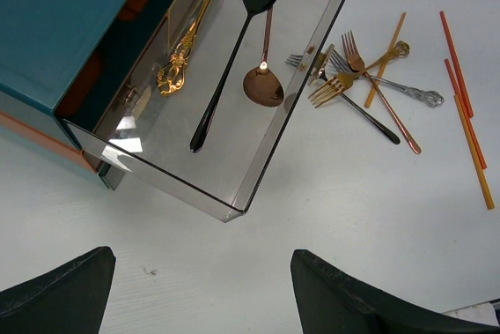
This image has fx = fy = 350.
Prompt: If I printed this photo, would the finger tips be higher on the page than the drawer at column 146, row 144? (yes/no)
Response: no

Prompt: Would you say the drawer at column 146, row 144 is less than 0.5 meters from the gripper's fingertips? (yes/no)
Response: yes

